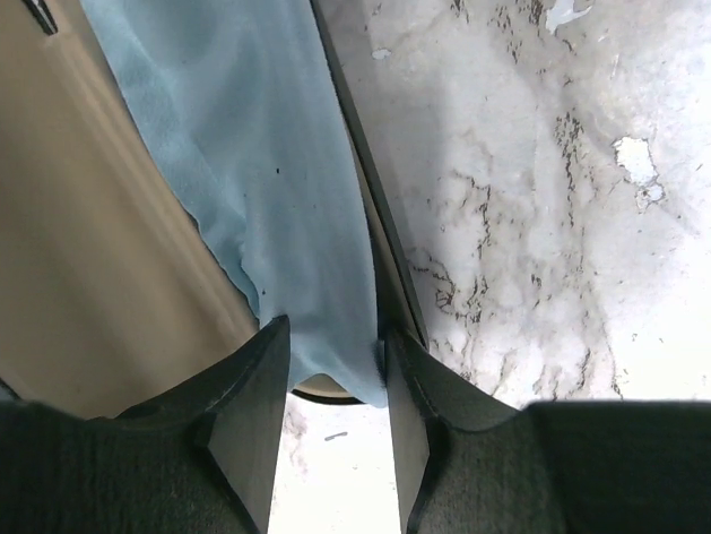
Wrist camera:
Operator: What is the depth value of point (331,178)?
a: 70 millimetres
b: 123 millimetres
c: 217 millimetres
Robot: b
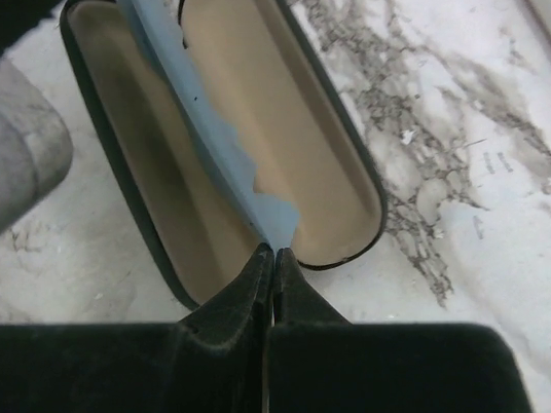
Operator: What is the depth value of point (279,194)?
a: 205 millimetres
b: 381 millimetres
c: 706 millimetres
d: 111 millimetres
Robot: a
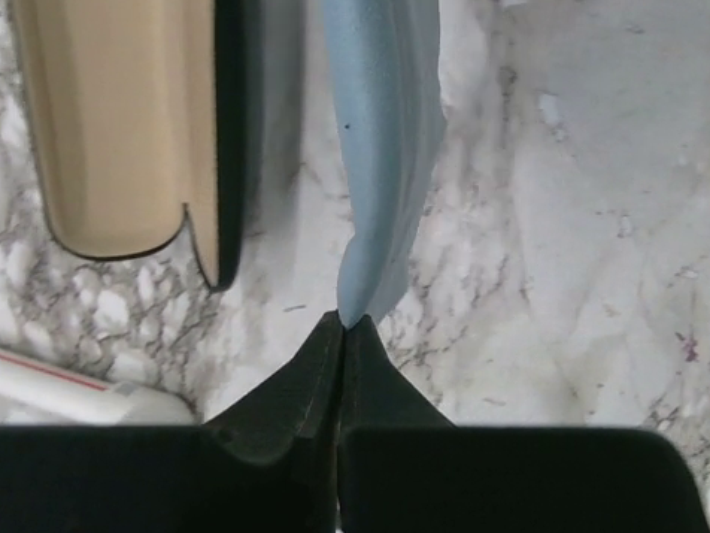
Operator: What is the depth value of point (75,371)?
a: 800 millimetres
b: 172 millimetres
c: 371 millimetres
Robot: c
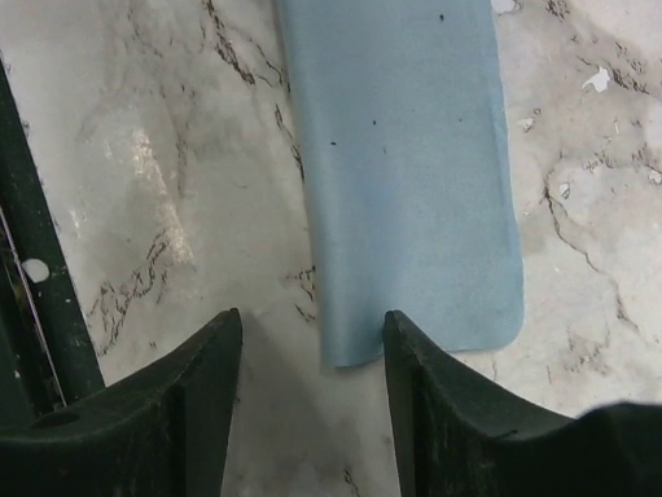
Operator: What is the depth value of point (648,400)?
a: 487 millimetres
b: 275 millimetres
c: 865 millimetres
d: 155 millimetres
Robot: d
